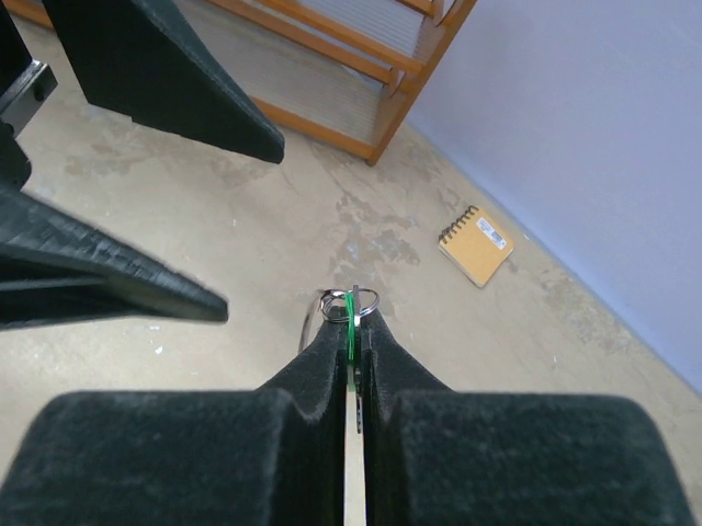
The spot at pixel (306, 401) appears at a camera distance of 7.1 cm.
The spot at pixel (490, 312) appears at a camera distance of 54.9 cm.
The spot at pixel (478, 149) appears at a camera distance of 65.1 cm.
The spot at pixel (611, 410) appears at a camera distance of 3.3 cm.
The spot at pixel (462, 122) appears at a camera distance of 64.2 cm.
